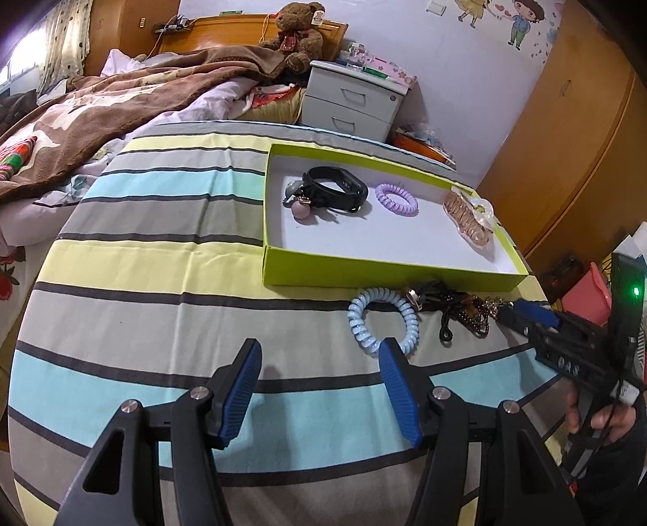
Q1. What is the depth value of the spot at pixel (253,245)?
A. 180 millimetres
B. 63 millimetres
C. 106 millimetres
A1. A. 180 millimetres

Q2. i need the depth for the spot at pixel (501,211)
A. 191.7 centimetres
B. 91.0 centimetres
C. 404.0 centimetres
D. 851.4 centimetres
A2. B. 91.0 centimetres

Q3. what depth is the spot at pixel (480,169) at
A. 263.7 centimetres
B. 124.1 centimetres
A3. B. 124.1 centimetres

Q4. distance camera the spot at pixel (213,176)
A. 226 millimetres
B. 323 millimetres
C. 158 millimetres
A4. A. 226 millimetres

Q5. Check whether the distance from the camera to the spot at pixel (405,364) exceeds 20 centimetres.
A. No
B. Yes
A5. A. No

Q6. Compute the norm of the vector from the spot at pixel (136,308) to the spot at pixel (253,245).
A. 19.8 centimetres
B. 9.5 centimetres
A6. B. 9.5 centimetres

